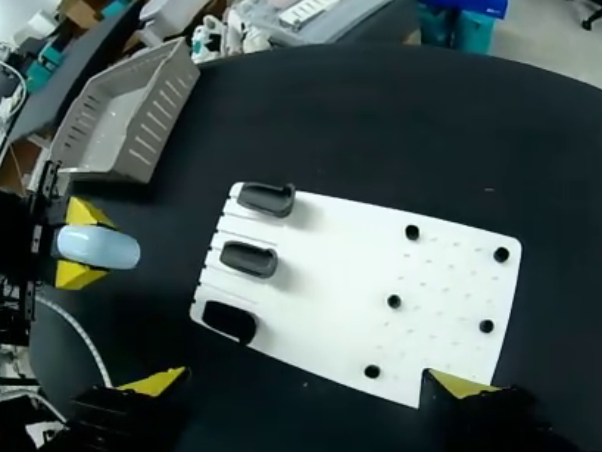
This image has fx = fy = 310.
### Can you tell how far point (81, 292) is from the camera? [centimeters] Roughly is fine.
42 centimeters.

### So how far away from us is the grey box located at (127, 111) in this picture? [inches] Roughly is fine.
21 inches.

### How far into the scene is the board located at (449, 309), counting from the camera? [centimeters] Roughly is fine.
22 centimeters.

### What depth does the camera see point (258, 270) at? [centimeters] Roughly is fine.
26 centimeters.

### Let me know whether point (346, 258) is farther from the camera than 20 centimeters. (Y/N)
Y.

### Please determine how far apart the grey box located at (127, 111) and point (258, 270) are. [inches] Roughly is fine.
20 inches.

